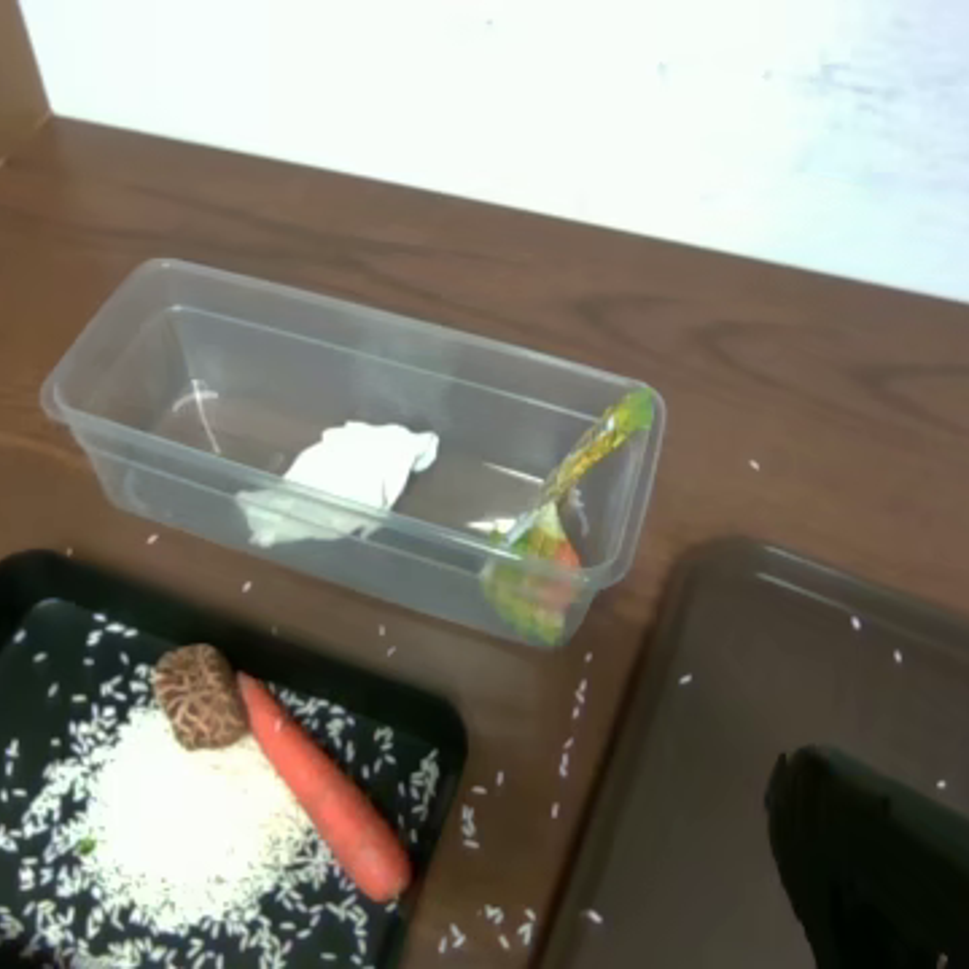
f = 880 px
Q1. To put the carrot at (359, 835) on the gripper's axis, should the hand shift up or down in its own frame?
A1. down

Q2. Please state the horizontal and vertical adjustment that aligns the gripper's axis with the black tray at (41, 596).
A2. 18.1 cm to the left; 20.1 cm down

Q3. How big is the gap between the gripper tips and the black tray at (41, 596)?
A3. approx. 43.8 cm

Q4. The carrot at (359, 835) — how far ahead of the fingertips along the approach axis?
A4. approx. 21.6 cm

